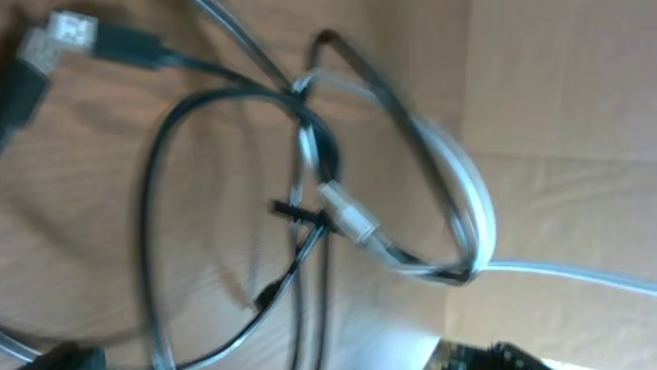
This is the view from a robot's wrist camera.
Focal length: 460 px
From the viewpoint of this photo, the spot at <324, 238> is 398 mm away.
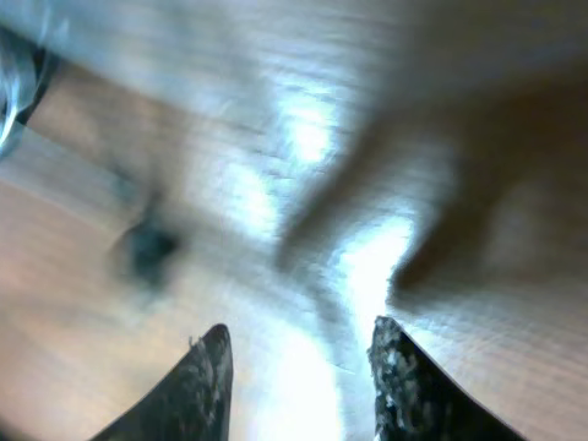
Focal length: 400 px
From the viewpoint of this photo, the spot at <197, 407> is 63 mm away.
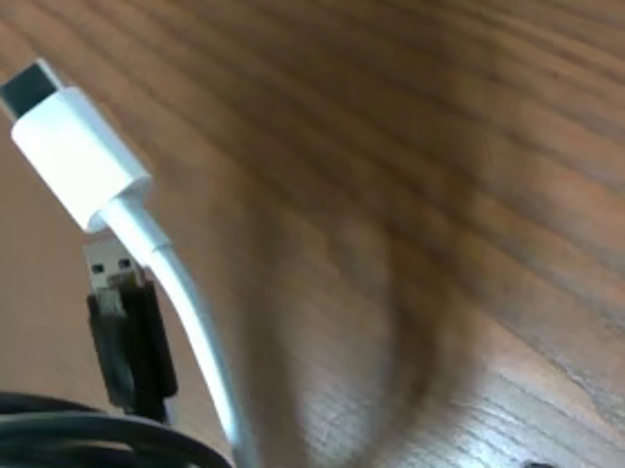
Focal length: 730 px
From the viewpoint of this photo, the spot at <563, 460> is 195 mm away.
